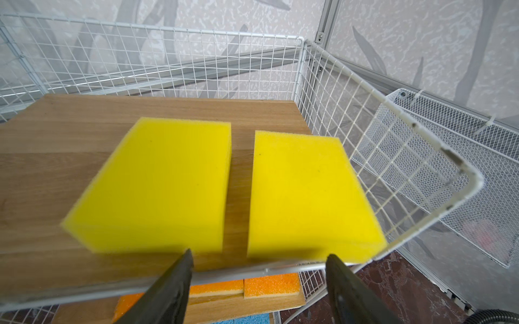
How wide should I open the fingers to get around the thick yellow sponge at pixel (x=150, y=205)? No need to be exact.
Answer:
approx. 7 cm
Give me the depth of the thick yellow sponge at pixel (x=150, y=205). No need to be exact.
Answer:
approx. 9 cm
